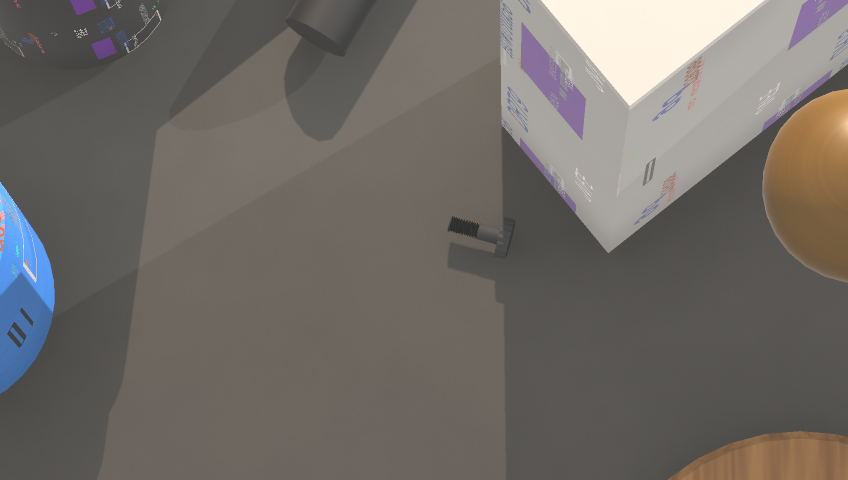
Operator: is the bolt at (x=486, y=233) closer than 200 centimetres to the camera
Reply YES or NO.
Robot: YES
Operator: How far is the point at (x=743, y=50) from where the picture was taken, in centimetres?
Robot: 98.3 centimetres
Operator: Is the point at (x=803, y=84) nearer than 300 centimetres to the camera or not? Reply YES or NO.
Robot: YES
Operator: In this picture, how far from the camera is the point at (x=722, y=130), in centimetres?
Robot: 108.4 centimetres
Operator: Estimate depth: the point at (x=122, y=4). In centimetres, please.
Robot: 110.2 centimetres
Operator: Tell me the distance from the camera to the point at (x=707, y=146). In centimetres, please.
Robot: 109.0 centimetres
Operator: Give the 3D distance separating the point at (x=491, y=56) and the point at (x=725, y=171). In centimetres, please.
Robot: 9.3 centimetres
Operator: Roughly how far is the point at (x=743, y=50) from the bolt at (x=486, y=233) in the actual scene, in centimetres?
Robot: 17.7 centimetres
